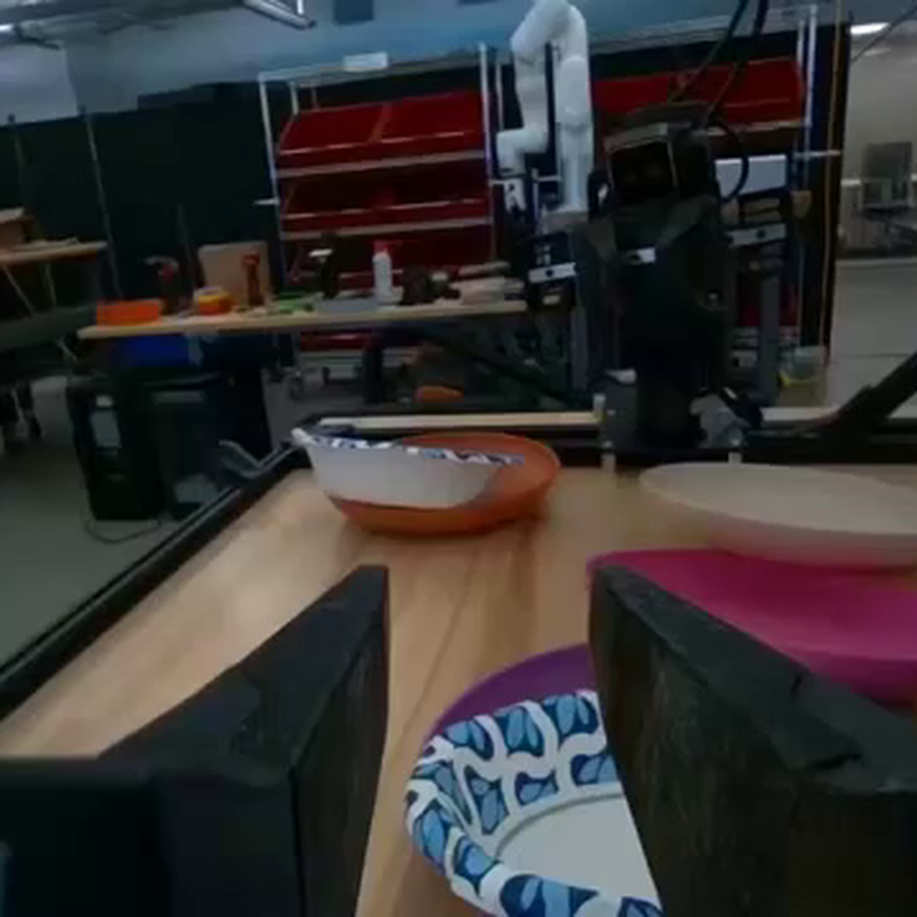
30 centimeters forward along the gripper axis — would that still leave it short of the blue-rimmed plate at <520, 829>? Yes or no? no
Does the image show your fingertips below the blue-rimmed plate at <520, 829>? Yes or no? no
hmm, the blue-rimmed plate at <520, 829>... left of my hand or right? right
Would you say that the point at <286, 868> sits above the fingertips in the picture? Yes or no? no
